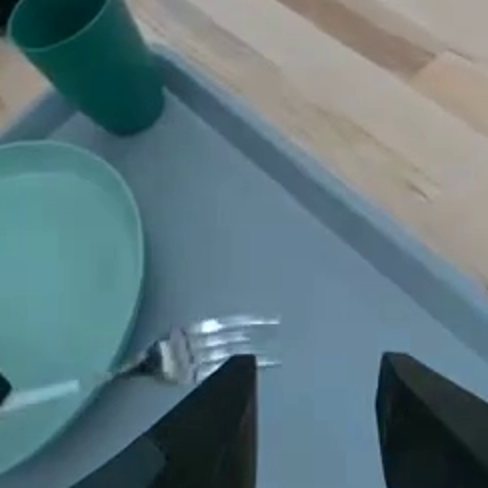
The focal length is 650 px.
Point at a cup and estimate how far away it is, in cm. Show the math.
Position in the image: (79, 41)
Endpoints: (56, 87), (132, 20)
Size in the image = √((132 - 56)² + (87 - 20)²) = 101 px
Actual size ≈ 6.8 cm
Distance = focal length × actual size / size in the image = 650 × 6.8 / 101 = 43.8 cm
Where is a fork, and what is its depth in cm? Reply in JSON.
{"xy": [185, 357], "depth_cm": 38.9}
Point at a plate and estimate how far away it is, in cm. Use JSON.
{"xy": [35, 205], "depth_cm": 48.3}
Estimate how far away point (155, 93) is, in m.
0.478
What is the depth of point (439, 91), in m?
0.425
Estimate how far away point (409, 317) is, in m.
0.357
